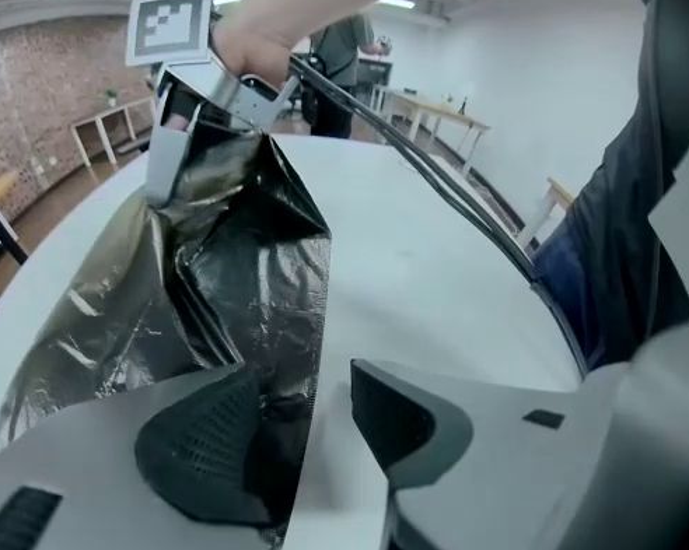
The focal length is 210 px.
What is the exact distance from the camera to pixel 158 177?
0.393 feet

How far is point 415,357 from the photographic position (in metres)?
0.135

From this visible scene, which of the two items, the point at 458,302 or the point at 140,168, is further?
the point at 140,168

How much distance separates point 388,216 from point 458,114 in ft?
7.917

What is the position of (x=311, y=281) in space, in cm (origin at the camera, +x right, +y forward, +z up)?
(-2.4, 15.4, -0.5)

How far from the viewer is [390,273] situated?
17.6 centimetres

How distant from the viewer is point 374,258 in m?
0.183

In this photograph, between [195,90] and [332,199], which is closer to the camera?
[195,90]

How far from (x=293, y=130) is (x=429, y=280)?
372.4cm

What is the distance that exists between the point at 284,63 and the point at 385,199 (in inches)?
7.05

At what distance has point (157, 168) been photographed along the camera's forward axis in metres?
0.115

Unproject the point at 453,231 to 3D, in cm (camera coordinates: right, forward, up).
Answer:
(12.5, 23.3, 4.7)

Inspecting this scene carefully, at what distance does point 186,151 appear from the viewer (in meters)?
0.123

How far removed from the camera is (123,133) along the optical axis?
1.988 metres

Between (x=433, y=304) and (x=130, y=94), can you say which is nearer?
(x=433, y=304)

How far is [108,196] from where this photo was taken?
168 mm

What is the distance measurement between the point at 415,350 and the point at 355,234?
0.370 feet

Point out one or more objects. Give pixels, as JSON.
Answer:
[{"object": "bag", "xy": [238, 281]}]
